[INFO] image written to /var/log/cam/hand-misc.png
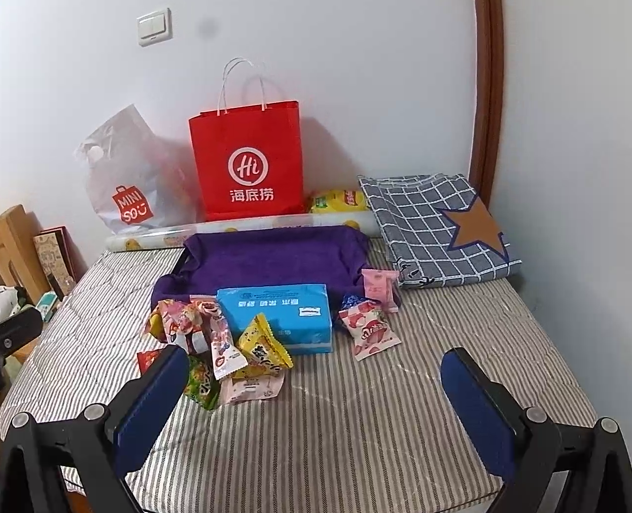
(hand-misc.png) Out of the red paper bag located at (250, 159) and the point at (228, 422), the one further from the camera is the red paper bag located at (250, 159).
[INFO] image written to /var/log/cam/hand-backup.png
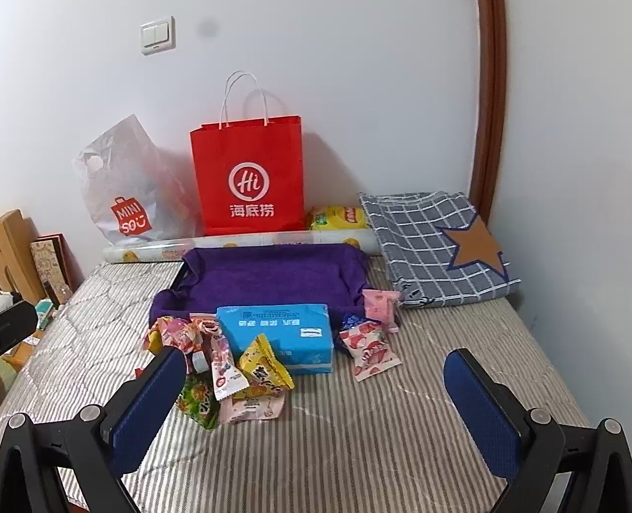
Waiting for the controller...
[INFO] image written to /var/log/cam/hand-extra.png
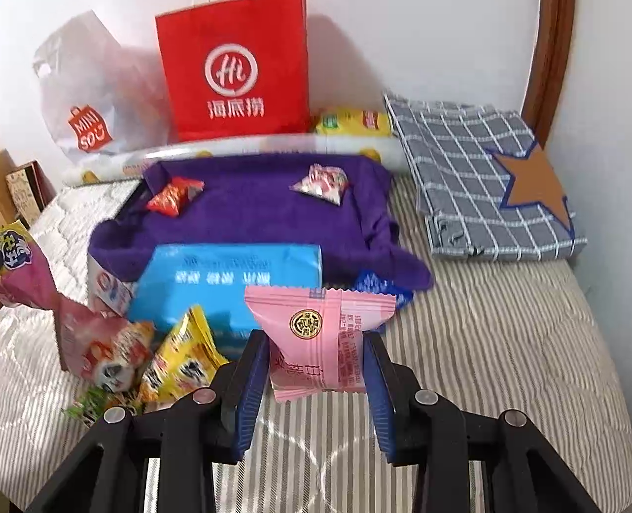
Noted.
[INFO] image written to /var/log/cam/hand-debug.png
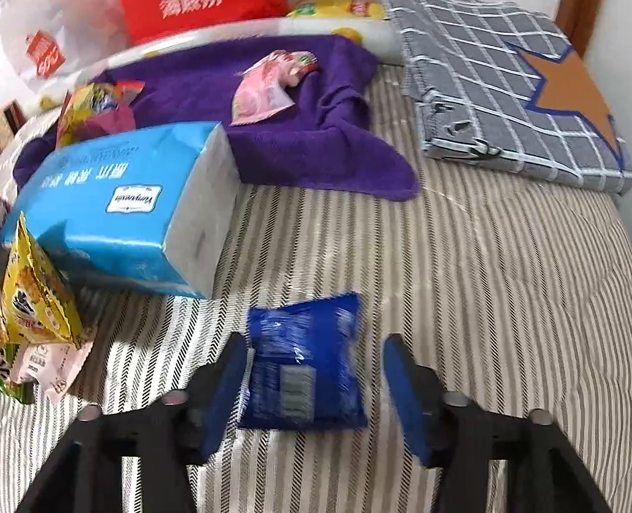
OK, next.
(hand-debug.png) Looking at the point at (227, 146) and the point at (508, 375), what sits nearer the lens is the point at (508, 375).
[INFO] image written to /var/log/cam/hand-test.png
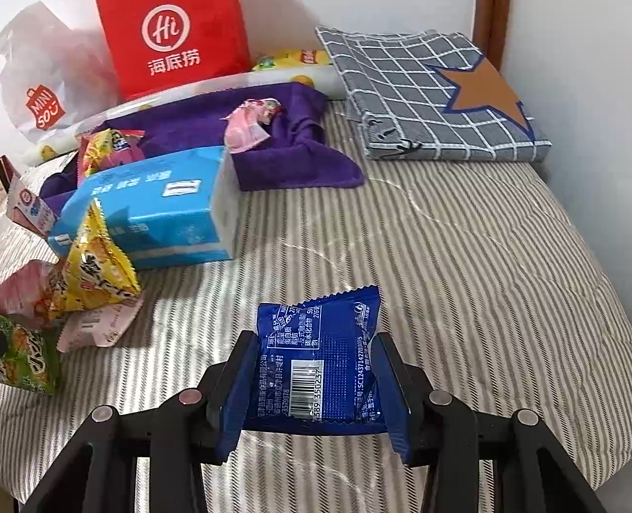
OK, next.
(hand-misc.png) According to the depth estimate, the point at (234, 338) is three hundred forty-seven millimetres from the camera.
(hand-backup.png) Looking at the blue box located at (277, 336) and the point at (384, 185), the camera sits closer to the blue box located at (277, 336).
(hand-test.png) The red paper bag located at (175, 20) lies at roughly three hundred twenty-two millimetres from the camera.
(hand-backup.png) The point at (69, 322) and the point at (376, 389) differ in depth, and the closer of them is the point at (376, 389).
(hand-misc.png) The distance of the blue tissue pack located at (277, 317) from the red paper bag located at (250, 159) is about three hundred sixty-five millimetres.
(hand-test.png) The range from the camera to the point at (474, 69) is three hundred fifty-three millimetres.
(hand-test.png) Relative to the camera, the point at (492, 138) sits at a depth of two hundred ninety-nine millimetres.
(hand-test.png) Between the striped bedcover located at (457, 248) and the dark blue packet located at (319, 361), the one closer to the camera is the dark blue packet.
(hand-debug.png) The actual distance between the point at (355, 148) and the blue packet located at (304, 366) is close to one hundred twenty-four millimetres.
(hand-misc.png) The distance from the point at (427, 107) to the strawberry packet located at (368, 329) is five hundred sixty-nine millimetres.
